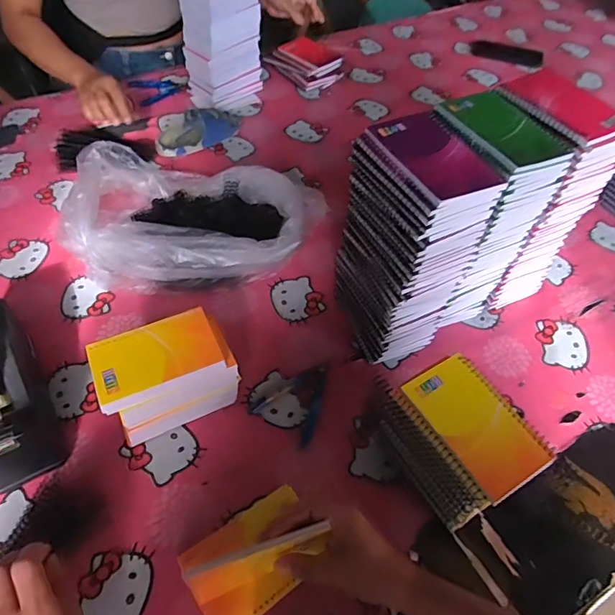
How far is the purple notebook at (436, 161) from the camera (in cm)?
47.6
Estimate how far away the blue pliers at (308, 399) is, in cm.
60.9
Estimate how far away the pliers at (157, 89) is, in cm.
106.1
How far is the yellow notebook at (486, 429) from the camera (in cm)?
45.9
